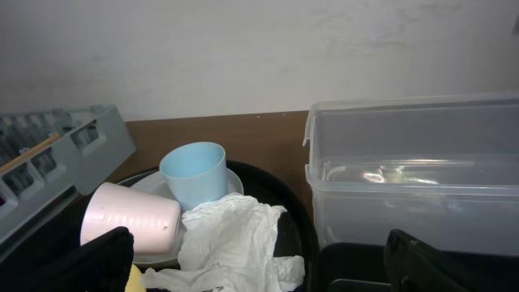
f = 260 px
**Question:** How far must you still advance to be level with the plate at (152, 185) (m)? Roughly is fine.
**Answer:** Approx. 0.27 meters.

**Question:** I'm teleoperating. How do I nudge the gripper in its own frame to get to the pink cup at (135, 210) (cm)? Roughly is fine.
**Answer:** 13 centimeters left, 11 centimeters down, 16 centimeters forward.

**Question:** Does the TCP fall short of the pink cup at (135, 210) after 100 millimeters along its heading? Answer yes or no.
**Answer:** Yes.

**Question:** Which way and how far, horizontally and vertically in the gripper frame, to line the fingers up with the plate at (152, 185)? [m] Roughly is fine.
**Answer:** 0.17 meters left, 0.16 meters down.

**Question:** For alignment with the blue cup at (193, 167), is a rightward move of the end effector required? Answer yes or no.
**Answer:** No.

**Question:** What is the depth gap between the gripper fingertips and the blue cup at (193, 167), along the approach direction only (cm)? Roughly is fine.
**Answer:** Approx. 23 centimeters.

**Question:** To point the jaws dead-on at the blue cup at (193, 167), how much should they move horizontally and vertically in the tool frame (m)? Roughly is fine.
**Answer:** 0.09 meters left, 0.10 meters down.

